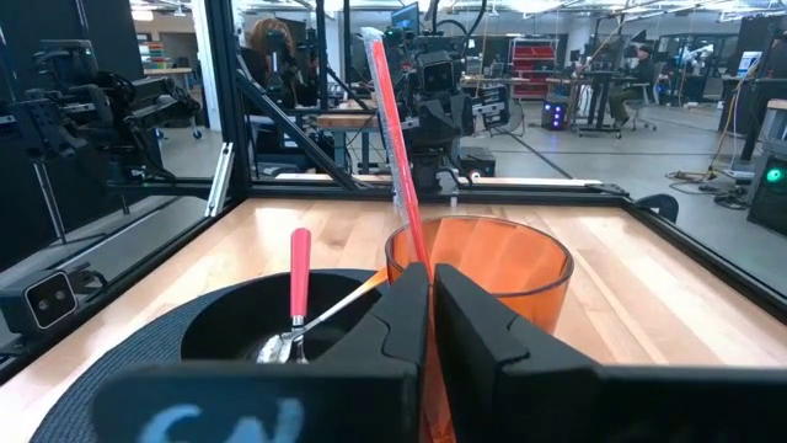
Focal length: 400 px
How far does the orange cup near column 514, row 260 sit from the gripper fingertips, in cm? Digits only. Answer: 12.9
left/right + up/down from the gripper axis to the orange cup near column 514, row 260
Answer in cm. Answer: right by 5.8, down by 4.4
